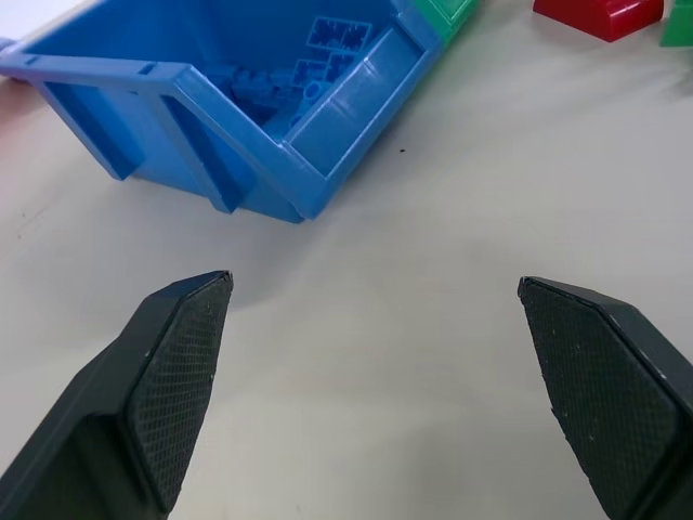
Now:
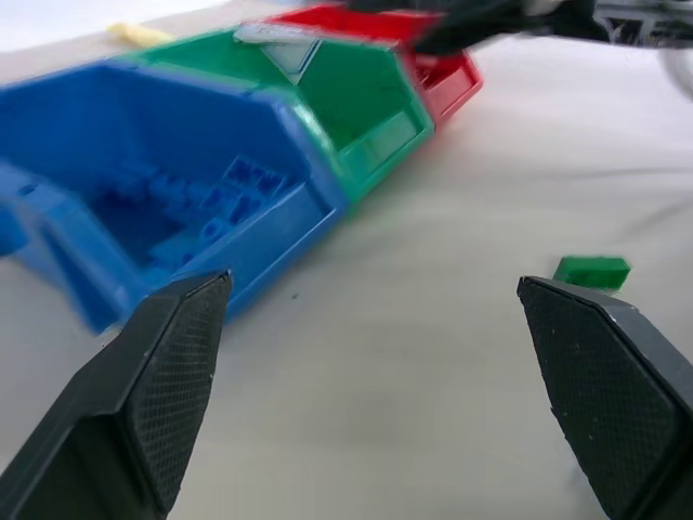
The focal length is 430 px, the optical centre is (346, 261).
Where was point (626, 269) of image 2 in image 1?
out of view
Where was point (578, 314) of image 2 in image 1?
on the gripper
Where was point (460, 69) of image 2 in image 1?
out of view
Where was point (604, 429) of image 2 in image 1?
on the gripper
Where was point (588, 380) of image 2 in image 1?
on the gripper
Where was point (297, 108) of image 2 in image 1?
out of view
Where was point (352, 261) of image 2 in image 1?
[457, 105]
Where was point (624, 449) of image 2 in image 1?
on the gripper
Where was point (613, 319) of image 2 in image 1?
on the gripper
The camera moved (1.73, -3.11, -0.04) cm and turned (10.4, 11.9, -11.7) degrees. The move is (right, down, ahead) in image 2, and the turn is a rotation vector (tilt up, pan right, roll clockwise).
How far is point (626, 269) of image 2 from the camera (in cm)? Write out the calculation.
Same point in image 1: out of view, so can't triangulate
Depth ≈ 21.6 cm
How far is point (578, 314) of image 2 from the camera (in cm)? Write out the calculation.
Same point in image 1: it moves with the camera, so can't triangulate
Depth ≈ 7.8 cm
